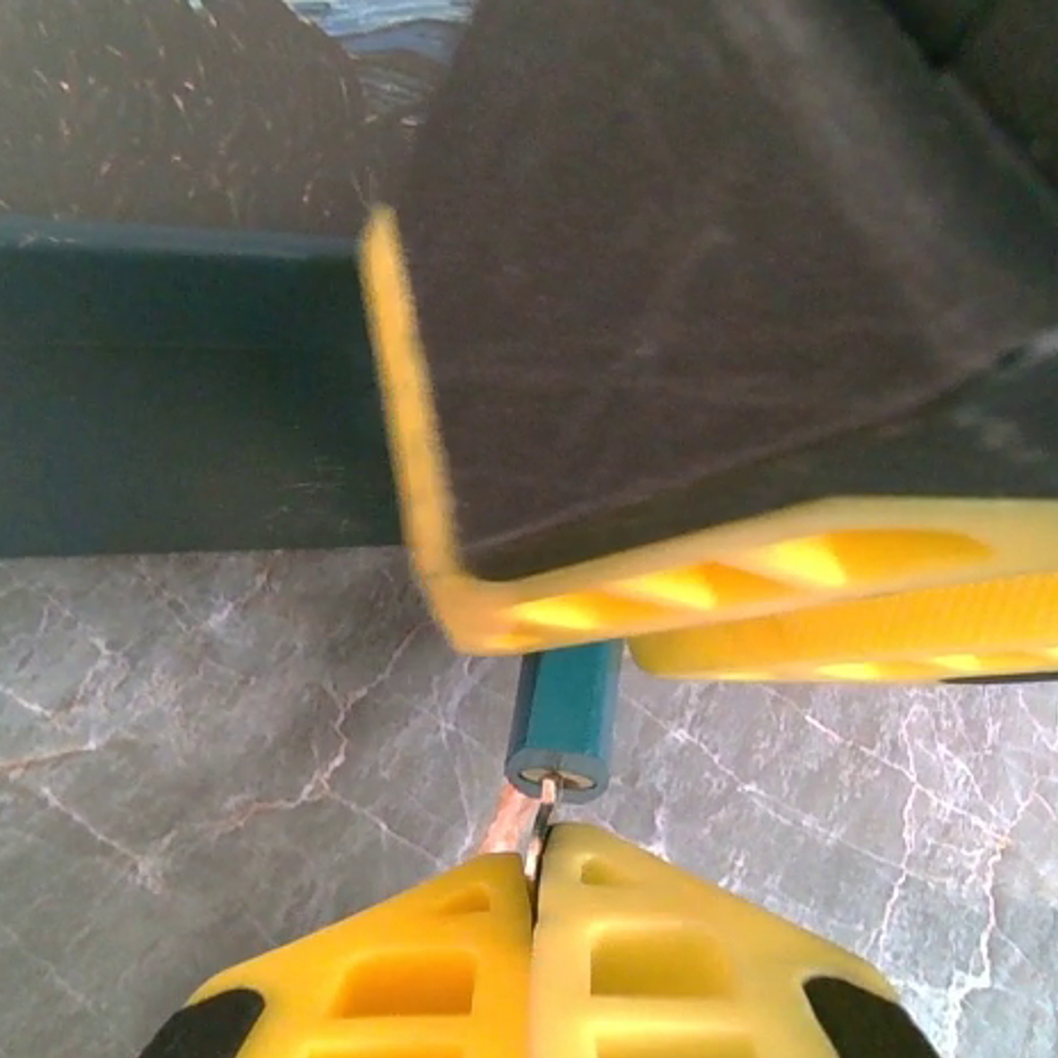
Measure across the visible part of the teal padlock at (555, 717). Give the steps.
Actual span ≈ 1.1 cm
Endpoints: (514, 713), (614, 723)
Span in pixels = √((614 − 514)² + (723 − 713)²) = 100 px
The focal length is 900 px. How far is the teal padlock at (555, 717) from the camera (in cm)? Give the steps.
Depth = focal length × actual span ÷ span in pixels = 900 × 1.1 ÷ 100 = 9.9 cm
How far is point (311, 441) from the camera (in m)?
0.120
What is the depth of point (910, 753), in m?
0.170
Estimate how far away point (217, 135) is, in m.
0.097
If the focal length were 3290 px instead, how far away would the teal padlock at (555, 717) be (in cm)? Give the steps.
Depth = focal length × actual span ÷ span in pixels = 3290 × 1.1 ÷ 100 = 36.2 cm
